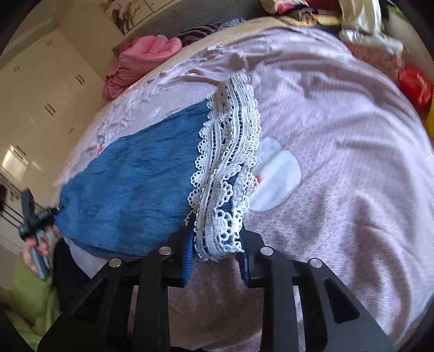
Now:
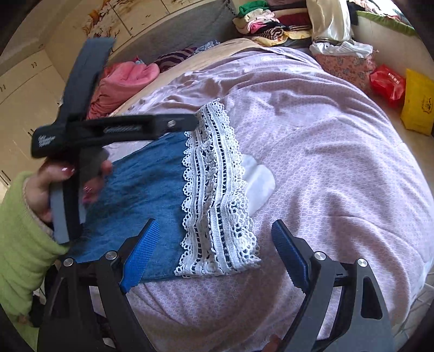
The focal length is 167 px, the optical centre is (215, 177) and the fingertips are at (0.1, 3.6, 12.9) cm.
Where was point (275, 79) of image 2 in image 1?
[306, 59]
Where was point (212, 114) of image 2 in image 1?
[236, 85]
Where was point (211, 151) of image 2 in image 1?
[229, 123]
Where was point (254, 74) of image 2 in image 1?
[283, 52]
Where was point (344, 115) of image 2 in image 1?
[378, 110]
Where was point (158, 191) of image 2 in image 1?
[169, 163]
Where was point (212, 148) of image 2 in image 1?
[231, 119]
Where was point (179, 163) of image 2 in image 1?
[195, 134]
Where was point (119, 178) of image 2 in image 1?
[132, 150]
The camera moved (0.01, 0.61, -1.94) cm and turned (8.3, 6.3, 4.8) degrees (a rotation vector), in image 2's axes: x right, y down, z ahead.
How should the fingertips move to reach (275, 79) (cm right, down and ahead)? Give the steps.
Match in image 1: (306, 59)
Lens distortion: too large to triangulate
Depth by eye ≈ 22.1 cm
Right of the camera ≈ 9.7 cm
Down from the camera ≈ -15.8 cm
Offset = (right, down, depth) - fingertips = (9.7, -15.8, 22.1) - (0.1, 3.6, 12.9) = (9.6, -19.4, 9.2) cm
Between the fingers? no
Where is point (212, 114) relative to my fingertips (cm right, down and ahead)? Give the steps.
Match in image 1: (236, 85)
Lens distortion: too large to triangulate
Depth by eye ≈ 19.9 cm
Right of the camera ≈ -0.4 cm
Down from the camera ≈ -8.0 cm
Offset = (right, down, depth) - fingertips = (-0.4, -8.0, 19.9) - (0.1, 3.6, 12.9) = (-0.5, -11.6, 7.0) cm
Between the fingers? no
